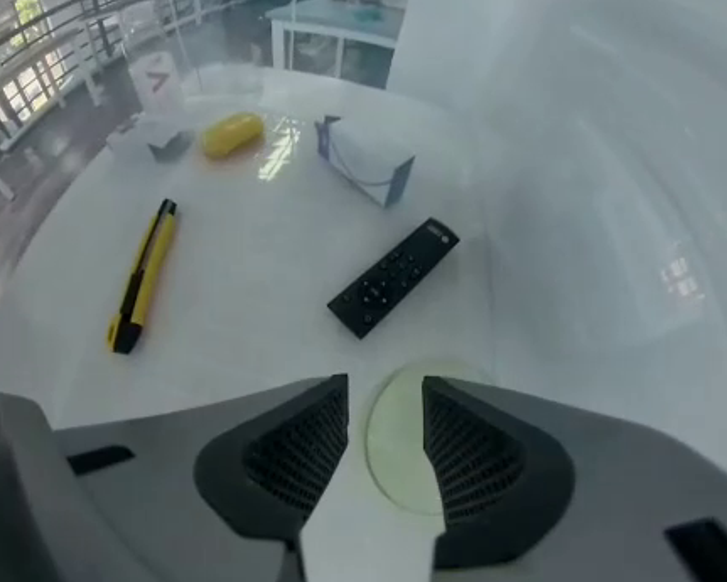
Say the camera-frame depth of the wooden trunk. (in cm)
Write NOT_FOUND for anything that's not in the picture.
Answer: NOT_FOUND
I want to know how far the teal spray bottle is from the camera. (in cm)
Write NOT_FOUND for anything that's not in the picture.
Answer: NOT_FOUND
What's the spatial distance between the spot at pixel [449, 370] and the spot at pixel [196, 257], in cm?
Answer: about 28.8 cm
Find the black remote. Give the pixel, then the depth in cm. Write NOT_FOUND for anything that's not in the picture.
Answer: [393, 277], 25.8 cm
